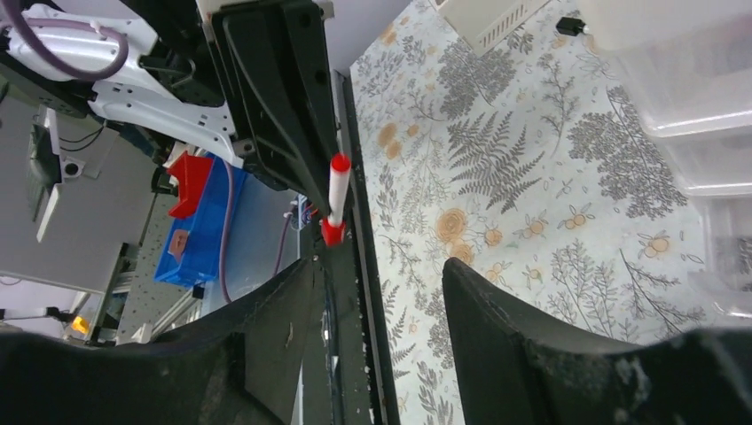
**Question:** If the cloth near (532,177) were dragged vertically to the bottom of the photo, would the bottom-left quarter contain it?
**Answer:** no

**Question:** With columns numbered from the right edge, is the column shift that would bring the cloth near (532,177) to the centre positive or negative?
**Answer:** positive

